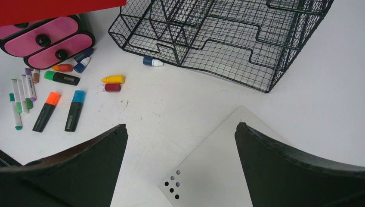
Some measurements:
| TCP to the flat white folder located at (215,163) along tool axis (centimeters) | 6.1 |
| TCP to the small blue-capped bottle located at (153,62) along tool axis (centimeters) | 30.1 |
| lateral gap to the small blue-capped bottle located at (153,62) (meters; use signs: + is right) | -0.074 |
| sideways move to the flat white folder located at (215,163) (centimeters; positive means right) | 6.5 |
